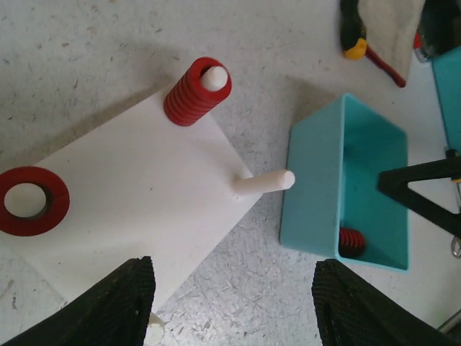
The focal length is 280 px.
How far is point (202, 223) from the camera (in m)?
0.216
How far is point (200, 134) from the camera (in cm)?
22.7
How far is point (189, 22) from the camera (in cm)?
25.5
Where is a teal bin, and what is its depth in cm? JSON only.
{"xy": [341, 147], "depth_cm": 23.1}
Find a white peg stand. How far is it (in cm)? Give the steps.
Pixel: (149, 180)
Opposite edges: (53, 285), (209, 114)
Size in pixels = √((209 − 53)² + (285 − 114)²) = 231 px
Physical size ≈ 16.1 cm
Depth = focal length × physical size ÷ size in pixels = 280 × 16.1 ÷ 231 = 19.5 cm
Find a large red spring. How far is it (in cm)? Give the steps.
Pixel: (189, 100)
Opposite edges: (181, 77), (212, 107)
Size in pixels = √((212 − 181)² + (107 − 77)²) = 43 px
Physical size ≈ 2.7 cm
Depth = focal length × physical size ÷ size in pixels = 280 × 2.7 ÷ 43 = 17.6 cm
